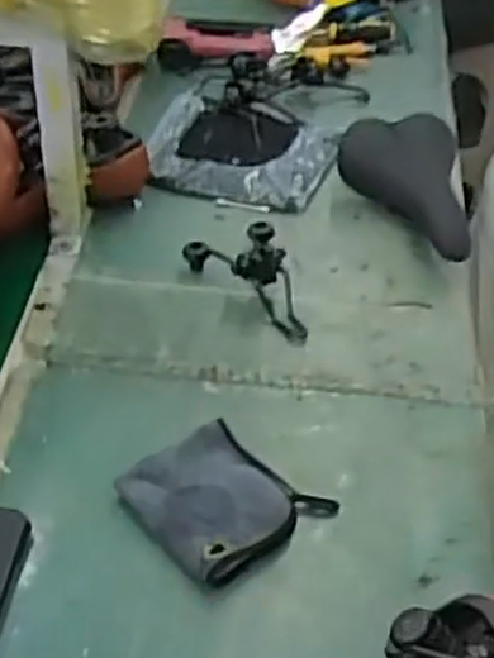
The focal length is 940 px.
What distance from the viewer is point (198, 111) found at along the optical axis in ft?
4.744

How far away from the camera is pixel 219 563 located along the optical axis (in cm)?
84.6

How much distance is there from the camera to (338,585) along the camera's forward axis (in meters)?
0.858

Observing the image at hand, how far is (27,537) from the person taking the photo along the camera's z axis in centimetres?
87.4

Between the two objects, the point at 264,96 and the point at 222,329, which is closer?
the point at 222,329

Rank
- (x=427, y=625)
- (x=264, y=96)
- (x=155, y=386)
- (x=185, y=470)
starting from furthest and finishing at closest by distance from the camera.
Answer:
(x=264, y=96)
(x=155, y=386)
(x=185, y=470)
(x=427, y=625)

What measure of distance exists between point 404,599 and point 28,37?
736mm

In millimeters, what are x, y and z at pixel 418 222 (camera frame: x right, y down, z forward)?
(228, -141, 1301)

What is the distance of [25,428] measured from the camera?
98.4 centimetres

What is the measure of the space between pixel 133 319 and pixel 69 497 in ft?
0.917

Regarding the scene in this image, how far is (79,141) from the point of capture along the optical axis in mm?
1187

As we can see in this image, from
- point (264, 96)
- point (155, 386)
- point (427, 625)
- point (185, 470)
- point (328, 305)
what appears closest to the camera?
point (427, 625)

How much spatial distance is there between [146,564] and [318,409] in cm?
27.4

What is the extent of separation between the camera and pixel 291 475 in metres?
0.952

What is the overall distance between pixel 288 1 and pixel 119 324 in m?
0.944

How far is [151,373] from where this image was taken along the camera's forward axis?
105.2 cm

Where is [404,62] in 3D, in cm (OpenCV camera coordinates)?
(26.1, -44.2, 164.9)

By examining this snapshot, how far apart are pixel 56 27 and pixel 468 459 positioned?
65.2 cm

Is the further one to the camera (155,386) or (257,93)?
(257,93)

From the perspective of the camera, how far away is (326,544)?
89.4 cm

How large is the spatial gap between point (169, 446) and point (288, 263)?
13.99 inches

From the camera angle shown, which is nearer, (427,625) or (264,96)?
(427,625)

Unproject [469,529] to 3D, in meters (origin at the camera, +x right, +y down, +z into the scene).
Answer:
(0.214, 0.195, 0.912)
